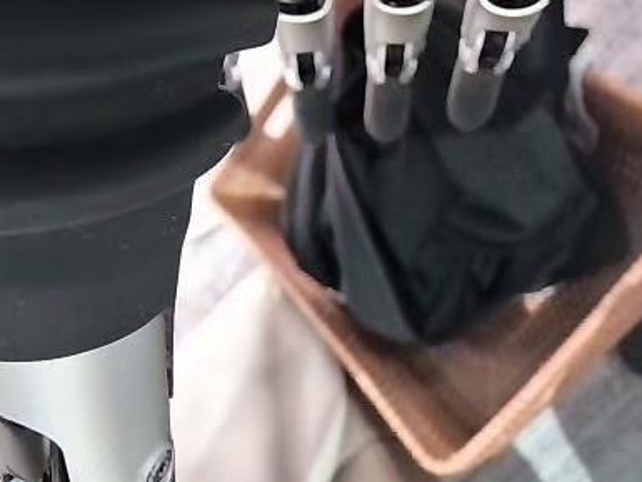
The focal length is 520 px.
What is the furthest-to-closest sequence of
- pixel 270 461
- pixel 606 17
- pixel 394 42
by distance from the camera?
pixel 606 17, pixel 270 461, pixel 394 42

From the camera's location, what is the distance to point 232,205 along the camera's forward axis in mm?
562

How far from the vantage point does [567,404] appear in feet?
1.72

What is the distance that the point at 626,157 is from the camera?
1.386 ft

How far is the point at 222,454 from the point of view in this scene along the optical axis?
36.6cm

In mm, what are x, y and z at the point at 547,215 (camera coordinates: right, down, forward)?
(154, -17, 355)

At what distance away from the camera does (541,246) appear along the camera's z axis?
0.38 meters

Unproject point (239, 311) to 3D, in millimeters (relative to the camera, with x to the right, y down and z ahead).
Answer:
(-74, 64, 472)

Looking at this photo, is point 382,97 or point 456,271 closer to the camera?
point 382,97

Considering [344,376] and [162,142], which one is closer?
[162,142]

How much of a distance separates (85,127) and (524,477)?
58.9 cm

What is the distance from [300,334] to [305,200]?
120 millimetres

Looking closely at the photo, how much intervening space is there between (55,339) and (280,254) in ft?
1.54

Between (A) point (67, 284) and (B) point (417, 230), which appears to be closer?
(A) point (67, 284)

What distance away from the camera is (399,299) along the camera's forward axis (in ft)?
1.17

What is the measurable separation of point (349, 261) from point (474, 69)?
21.1 centimetres

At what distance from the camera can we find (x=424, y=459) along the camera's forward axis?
13.72 inches

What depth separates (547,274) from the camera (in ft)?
1.32

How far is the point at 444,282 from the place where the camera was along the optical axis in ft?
1.29

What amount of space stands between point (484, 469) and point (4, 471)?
58.0 centimetres

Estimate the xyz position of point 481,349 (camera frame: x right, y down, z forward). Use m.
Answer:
(0.142, 0.095, 0.458)

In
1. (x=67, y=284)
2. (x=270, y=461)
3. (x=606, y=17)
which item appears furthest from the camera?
(x=606, y=17)

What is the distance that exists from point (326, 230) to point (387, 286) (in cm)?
7.1
